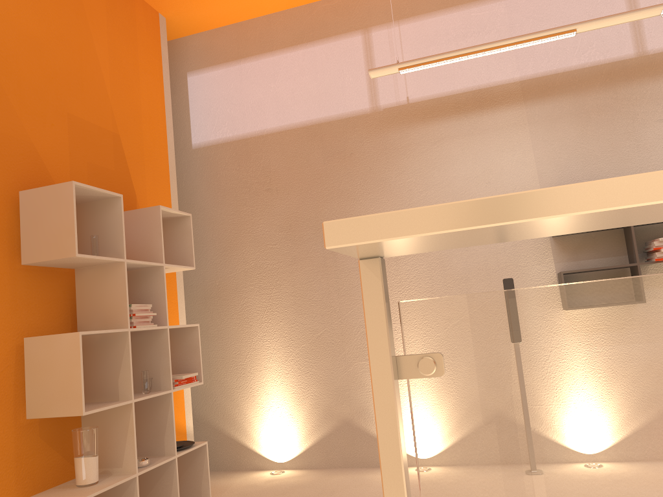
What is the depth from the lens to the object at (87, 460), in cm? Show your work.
Opposite edges: (84, 427), (86, 485)
True span across the view: about 31.0 cm
Span in pixels = sqrt((86 - 84)^2 + (485 - 427)^2) = 58 px
Focal length: about 570 px
Depth = focal length * true span / span in pixels = 570 * 31.0 / 58 = 304.7 cm
